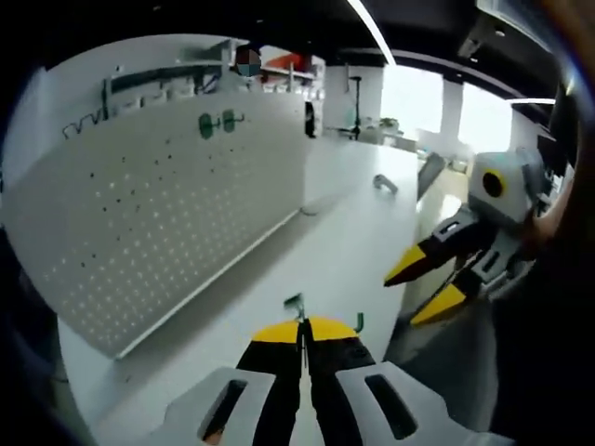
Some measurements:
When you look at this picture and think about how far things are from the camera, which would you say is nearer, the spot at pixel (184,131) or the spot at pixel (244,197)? The spot at pixel (184,131)
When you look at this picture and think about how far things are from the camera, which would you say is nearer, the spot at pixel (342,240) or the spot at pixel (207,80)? The spot at pixel (342,240)
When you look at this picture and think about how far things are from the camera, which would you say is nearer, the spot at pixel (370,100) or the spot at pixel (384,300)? The spot at pixel (384,300)
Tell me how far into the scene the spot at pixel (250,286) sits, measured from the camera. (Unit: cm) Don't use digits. Forty centimetres
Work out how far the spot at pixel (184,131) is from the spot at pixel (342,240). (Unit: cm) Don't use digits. Forty-five centimetres
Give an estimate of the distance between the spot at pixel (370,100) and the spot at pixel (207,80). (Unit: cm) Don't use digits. Four hundred ten centimetres
